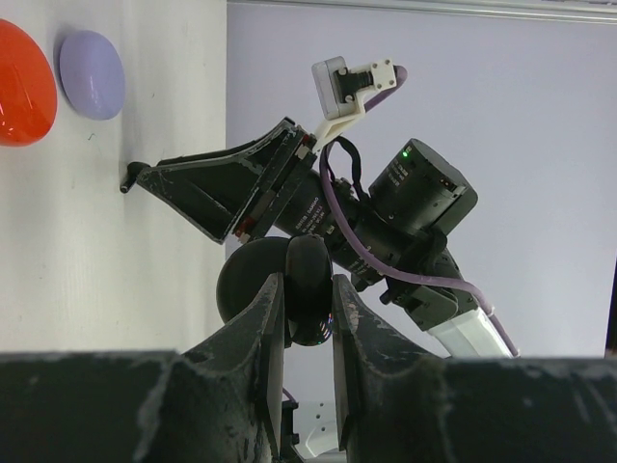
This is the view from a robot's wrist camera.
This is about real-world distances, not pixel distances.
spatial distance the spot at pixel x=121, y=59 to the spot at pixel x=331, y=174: 18.0 cm.
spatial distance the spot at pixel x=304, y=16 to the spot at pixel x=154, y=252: 63.6 cm.
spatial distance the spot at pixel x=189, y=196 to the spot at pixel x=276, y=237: 12.9 cm.
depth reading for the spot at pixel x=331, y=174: 30.3 cm.
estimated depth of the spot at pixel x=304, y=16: 77.4 cm.
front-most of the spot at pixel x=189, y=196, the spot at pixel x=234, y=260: The spot at pixel x=234, y=260.
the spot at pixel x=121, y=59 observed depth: 28.0 cm.
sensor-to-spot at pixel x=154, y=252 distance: 35.9 cm.
